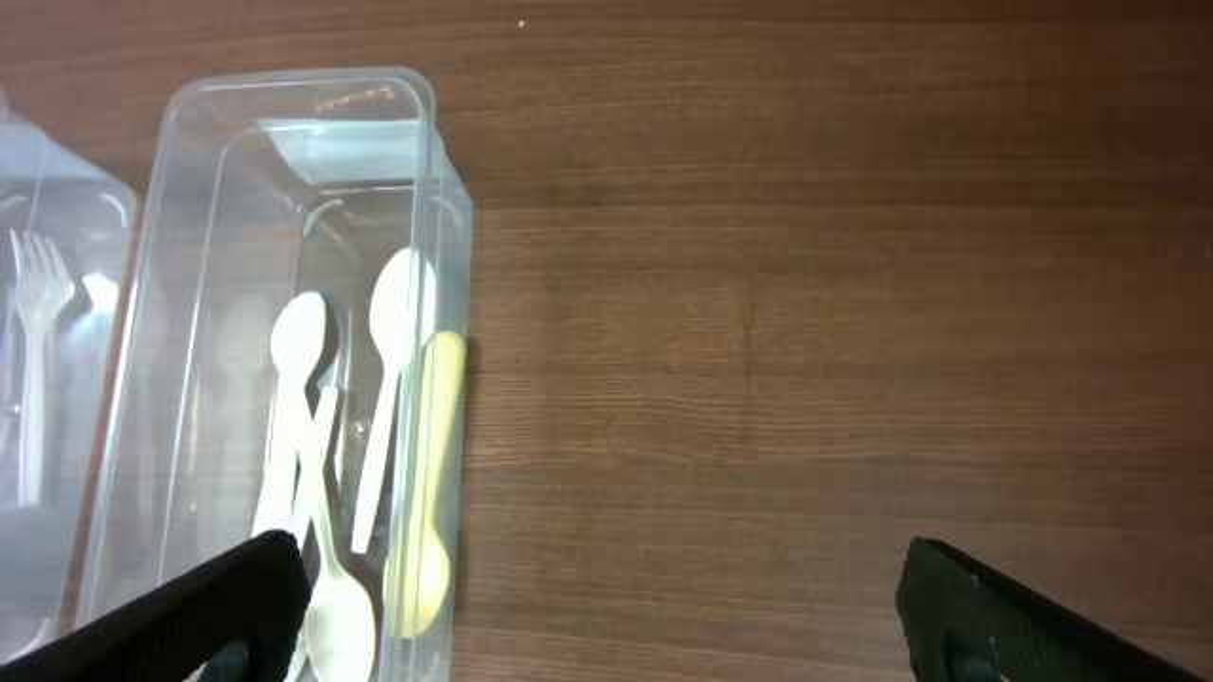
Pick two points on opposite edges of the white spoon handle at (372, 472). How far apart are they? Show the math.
Physical size ≈ 10.2 cm
Edges: (357, 552), (392, 368)
Apparent size = √((392 − 357)² + (552 − 368)²) = 187 px
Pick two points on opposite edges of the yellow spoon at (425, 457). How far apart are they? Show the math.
Physical size ≈ 15.3 cm
Edges: (414, 635), (434, 336)
Apparent size = √((434 − 414)² + (635 − 336)²) = 300 px
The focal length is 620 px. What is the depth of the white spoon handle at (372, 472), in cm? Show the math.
Distance = focal length × physical size / apparent size = 620 × 10.2 / 187 = 33.8 cm
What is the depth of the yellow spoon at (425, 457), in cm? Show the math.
Distance = focal length × physical size / apparent size = 620 × 15.3 / 300 = 31.6 cm
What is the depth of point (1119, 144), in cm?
34.7
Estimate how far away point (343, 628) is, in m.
0.32
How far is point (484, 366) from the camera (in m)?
0.35
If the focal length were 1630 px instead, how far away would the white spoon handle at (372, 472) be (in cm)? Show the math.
Distance = focal length × physical size / apparent size = 1630 × 10.2 / 187 = 88.9 cm
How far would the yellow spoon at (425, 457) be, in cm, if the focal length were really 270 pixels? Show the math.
Distance = focal length × physical size / apparent size = 270 × 15.3 / 300 = 13.8 cm
